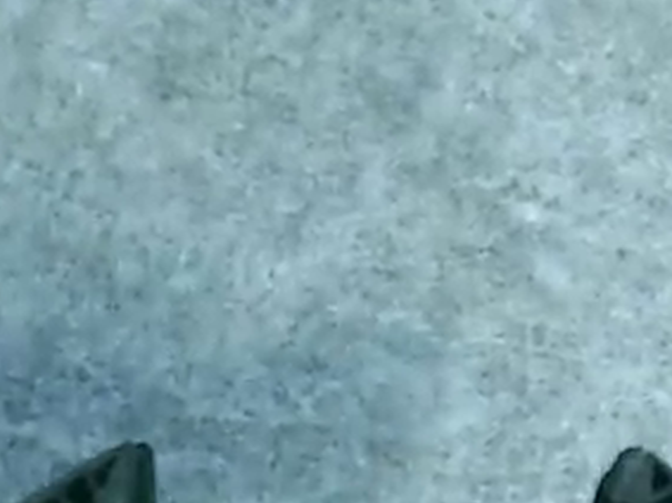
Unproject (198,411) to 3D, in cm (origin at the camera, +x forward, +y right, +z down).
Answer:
(16.2, -2.1, 2.4)

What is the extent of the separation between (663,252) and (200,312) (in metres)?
0.08

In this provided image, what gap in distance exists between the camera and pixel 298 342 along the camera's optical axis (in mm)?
168

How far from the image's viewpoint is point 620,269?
183mm

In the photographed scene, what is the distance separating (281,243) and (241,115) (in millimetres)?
23

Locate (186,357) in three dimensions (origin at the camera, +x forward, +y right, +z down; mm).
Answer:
(164, -23, 16)

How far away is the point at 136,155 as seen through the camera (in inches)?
6.74

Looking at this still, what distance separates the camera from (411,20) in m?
0.19

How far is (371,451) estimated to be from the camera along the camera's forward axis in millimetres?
166

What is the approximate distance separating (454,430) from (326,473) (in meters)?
0.02

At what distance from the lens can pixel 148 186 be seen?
0.17m

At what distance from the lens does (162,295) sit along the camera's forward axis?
16.6cm

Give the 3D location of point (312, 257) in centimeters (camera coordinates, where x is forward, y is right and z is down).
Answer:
(17.3, -0.4, 0.1)

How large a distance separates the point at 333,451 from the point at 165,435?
26mm

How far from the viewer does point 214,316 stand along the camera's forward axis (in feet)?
0.55

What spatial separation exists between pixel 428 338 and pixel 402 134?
3.5 cm

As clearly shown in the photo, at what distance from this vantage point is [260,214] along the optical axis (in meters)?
0.17

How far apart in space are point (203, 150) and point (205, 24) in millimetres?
23
